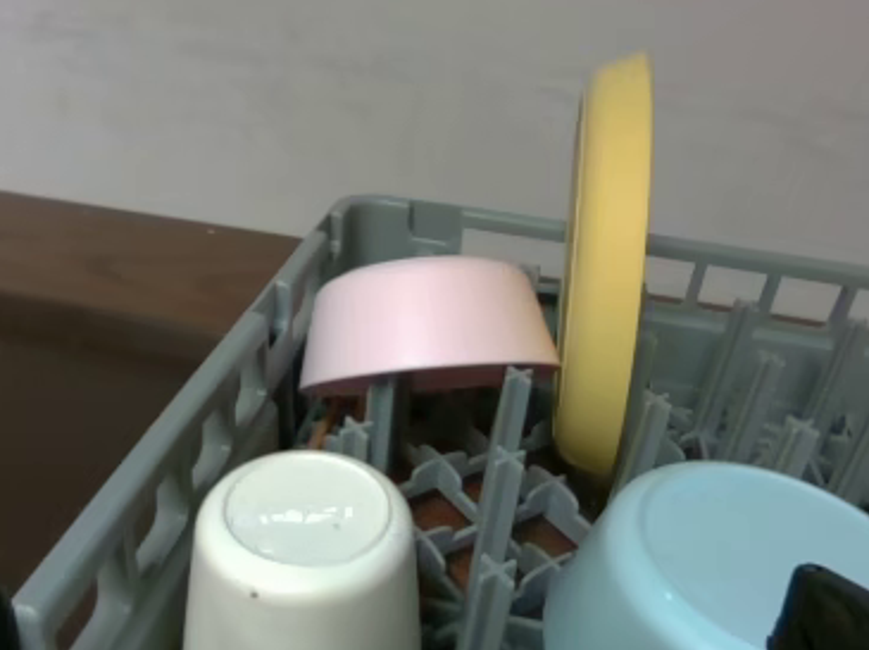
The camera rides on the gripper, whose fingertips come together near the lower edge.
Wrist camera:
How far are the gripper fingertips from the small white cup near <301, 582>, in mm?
94 mm

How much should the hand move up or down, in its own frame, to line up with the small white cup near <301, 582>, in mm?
55 mm down

